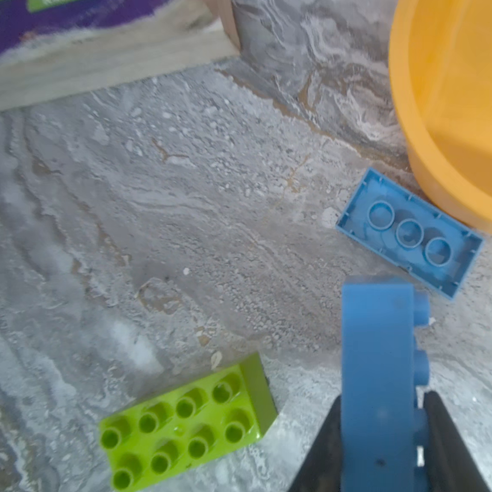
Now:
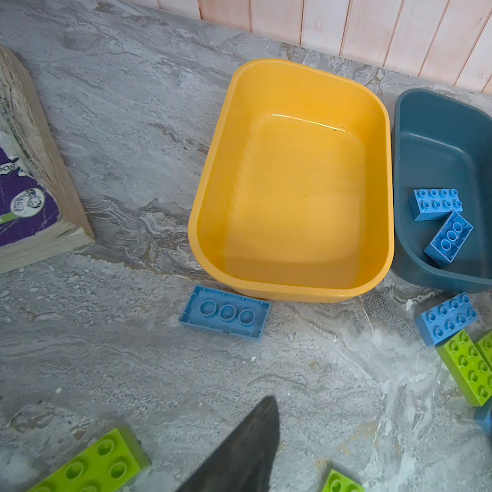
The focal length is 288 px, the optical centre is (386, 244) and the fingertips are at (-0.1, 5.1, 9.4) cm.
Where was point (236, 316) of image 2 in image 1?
[423, 244]
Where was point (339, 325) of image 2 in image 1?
out of view
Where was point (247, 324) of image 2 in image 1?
[437, 265]
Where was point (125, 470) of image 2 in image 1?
[243, 435]
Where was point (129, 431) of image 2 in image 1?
[257, 362]
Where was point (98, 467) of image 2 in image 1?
[213, 415]
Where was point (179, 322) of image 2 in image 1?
[335, 225]
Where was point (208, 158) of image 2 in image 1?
out of view
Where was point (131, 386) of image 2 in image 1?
[265, 298]
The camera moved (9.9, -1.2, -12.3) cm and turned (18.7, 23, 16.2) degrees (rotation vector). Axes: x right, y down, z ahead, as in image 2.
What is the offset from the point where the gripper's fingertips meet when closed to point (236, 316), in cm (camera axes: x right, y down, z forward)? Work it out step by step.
Same point in image 1: (423, 244)
Lens distortion: small
Without the rotation = (423, 244) rotated by (-18.7, -23, -16.2) degrees = (317, 349)
Disparity in x = 317 − 236 = 81 px
Pixels from centre = 317 − 386 = -69 px
Depth = (focal length × move right − pixels from centre × move ahead) / disparity = (288 × 9.9 − (-69) × (-12.3)) / 81 = (2851.2 − 848.7) / 81 = 2002.5 / 81 = 24.7 cm
Right of the camera ≈ -12.8 cm
Down from the camera ≈ 5.7 cm
From the fingertips = (right, down, depth) − fingertips = (-12.8, 5.7, 24.7) − (-0.1, 5.1, 9.4) = (-12.7, 0.6, 15.3) cm
Between the fingers? no
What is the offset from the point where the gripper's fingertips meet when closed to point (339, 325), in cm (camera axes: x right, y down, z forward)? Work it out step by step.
Same point in image 1: out of view, so can't triangulate
Depth by eye ≈ 28.5 cm
Right of the camera ≈ -4.6 cm
Down from the camera ≈ 7.4 cm
From the fingertips = (right, down, depth) − fingertips = (-4.6, 7.4, 28.5) − (-0.1, 5.1, 9.4) = (-4.5, 2.3, 19.1) cm
Between the fingers? no
